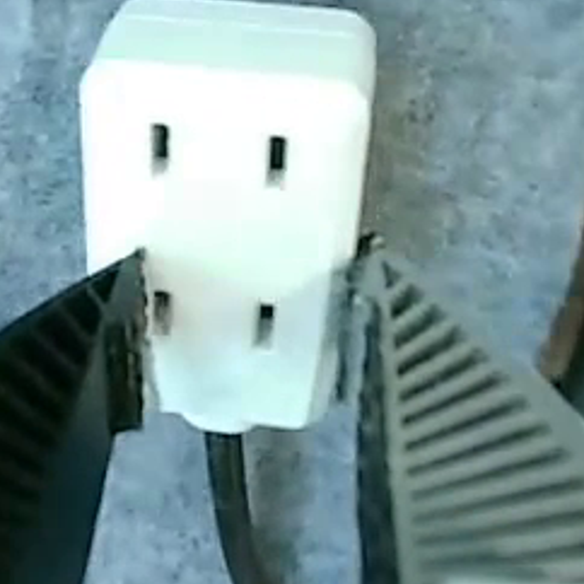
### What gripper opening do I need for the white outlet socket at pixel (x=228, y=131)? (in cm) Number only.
3.4

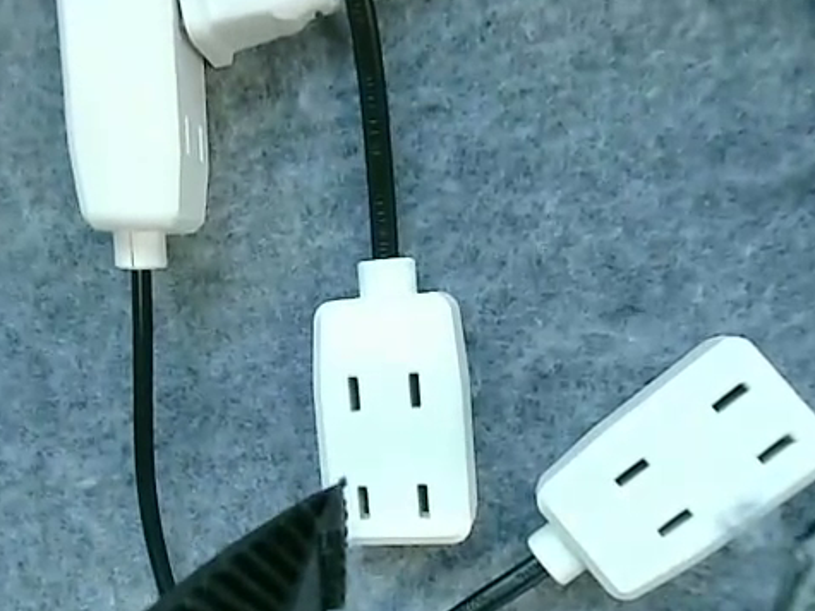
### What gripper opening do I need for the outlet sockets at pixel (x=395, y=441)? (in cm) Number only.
3.3

